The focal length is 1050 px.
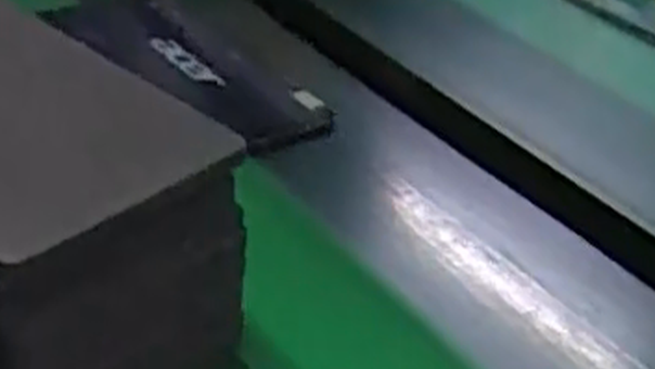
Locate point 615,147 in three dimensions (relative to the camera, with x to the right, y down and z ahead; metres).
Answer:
(0.310, -0.040, 1.172)

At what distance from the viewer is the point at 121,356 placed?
51.7 centimetres

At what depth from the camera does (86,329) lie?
1.633 feet

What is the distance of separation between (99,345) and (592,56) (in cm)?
76.3

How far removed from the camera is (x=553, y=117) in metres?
1.16

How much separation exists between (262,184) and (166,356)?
9.84 inches

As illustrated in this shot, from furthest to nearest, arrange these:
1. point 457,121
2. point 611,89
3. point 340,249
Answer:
point 611,89 → point 457,121 → point 340,249

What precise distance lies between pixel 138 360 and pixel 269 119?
1.421 ft

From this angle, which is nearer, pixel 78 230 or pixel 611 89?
pixel 78 230

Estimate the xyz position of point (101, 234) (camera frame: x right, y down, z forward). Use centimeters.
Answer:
(-10.3, 2.3, 47.4)

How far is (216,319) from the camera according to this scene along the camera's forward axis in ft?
1.81

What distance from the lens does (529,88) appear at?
1.14m

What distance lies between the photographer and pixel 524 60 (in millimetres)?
1121

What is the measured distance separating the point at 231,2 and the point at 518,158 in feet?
1.34

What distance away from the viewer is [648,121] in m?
1.15

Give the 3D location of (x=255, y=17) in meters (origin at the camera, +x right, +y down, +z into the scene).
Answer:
(-0.076, -0.176, 1.107)

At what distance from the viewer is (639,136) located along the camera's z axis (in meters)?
1.16

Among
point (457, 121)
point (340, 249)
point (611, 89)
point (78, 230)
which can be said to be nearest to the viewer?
point (78, 230)

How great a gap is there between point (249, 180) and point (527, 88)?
477mm

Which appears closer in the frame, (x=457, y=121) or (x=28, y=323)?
(x=28, y=323)

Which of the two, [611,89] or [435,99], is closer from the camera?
[435,99]

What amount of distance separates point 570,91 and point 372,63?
26.6cm

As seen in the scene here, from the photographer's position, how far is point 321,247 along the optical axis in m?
0.75
